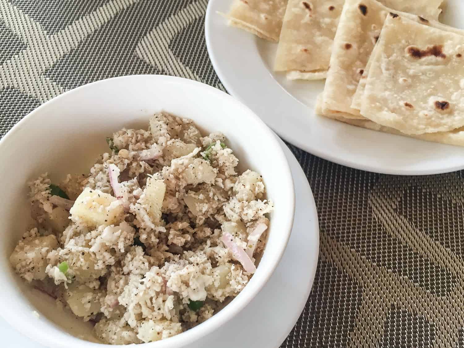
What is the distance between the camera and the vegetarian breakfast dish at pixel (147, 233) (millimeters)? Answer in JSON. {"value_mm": 219}
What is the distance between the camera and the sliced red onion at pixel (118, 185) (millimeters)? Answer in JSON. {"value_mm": 227}
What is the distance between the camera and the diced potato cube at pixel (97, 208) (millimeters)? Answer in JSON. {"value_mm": 215}
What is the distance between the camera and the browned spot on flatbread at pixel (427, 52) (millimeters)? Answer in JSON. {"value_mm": 338}
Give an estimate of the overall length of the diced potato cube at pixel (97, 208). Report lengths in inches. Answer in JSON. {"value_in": 0.8}
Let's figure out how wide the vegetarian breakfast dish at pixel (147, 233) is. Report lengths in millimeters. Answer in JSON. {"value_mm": 97}
